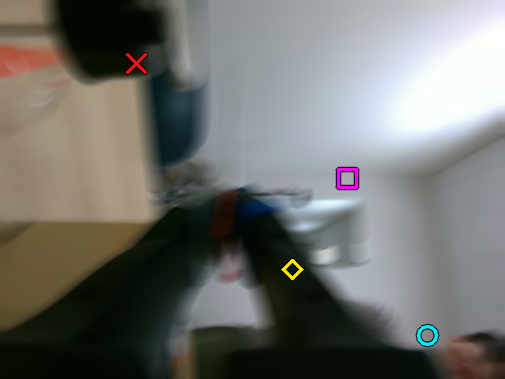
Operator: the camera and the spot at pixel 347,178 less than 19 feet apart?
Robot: Yes.
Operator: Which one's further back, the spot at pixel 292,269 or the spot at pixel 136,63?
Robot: The spot at pixel 136,63.
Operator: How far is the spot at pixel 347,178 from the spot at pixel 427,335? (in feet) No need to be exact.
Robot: Roughly 5 feet.
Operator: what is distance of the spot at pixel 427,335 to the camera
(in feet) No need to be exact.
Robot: Roughly 8 feet.
